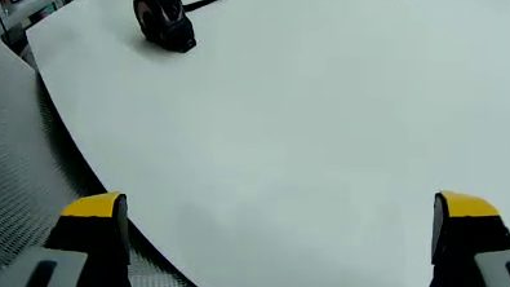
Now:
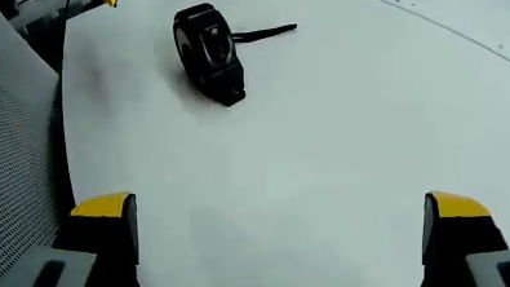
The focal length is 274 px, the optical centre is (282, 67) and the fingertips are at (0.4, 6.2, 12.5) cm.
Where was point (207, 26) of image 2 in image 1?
out of view
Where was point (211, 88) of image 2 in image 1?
[168, 41]
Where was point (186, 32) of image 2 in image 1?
[146, 2]
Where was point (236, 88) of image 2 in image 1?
[189, 38]
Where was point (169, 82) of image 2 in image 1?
[132, 46]
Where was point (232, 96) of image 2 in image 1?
[186, 44]
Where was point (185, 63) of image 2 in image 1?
[144, 30]
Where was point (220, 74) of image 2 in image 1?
[174, 29]
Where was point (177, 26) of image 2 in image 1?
[137, 0]
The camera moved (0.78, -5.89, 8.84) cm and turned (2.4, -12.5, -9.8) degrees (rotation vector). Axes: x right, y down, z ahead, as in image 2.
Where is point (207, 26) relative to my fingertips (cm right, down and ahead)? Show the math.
Match in image 1: out of view, so can't triangulate
Depth ≈ 25.6 cm
Right of the camera ≈ -7.3 cm
Down from the camera ≈ -4.0 cm
Offset = (right, down, depth) − fingertips = (-7.3, -4.0, 25.6) − (0.4, 6.2, 12.5) = (-7.7, -10.2, 13.1) cm
Would closing now pinch that exact spot? no
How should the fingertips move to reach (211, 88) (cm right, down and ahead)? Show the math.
Match in image 1: (168, 41)
Lens distortion: too large to triangulate
Depth ≈ 26.9 cm
Right of the camera ≈ -7.2 cm
Down from the camera ≈ 2.1 cm
Offset = (right, down, depth) − fingertips = (-7.2, 2.1, 26.9) − (0.4, 6.2, 12.5) = (-7.6, -4.1, 14.4) cm
Would closing now pinch that exact spot? no
